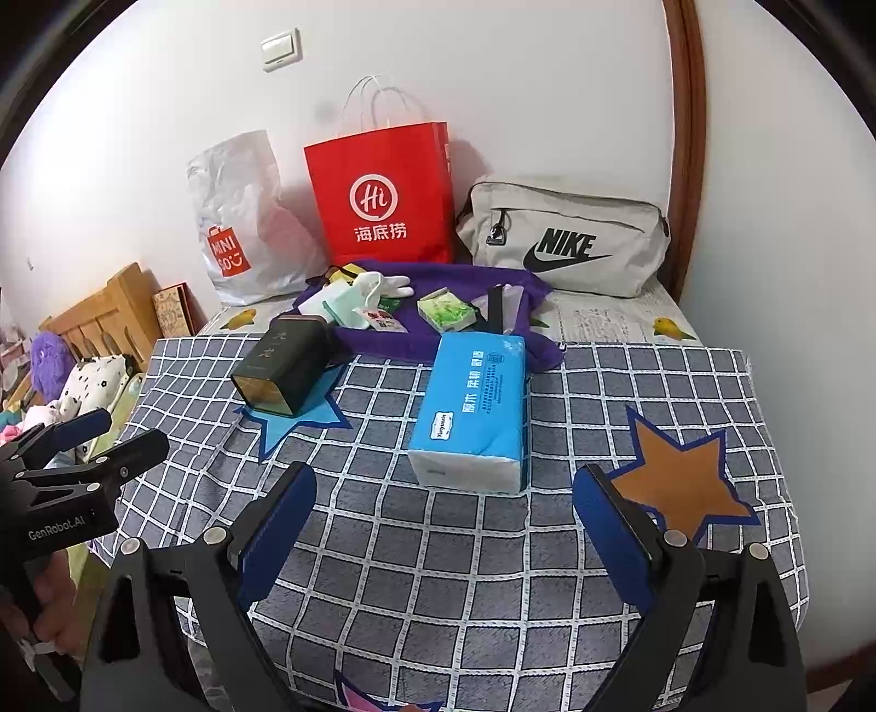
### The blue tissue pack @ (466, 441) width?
roughly 3.4 inches

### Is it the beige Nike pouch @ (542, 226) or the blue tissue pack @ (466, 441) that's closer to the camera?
the blue tissue pack

